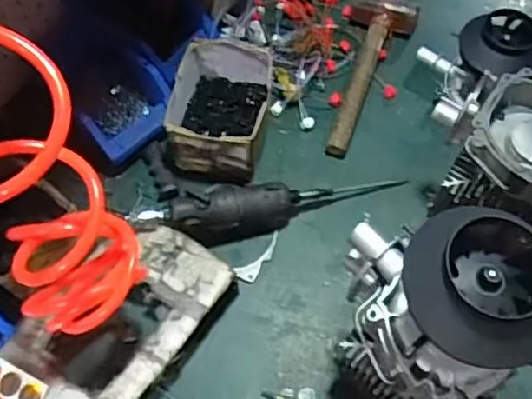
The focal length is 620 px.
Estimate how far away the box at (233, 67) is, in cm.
79.0
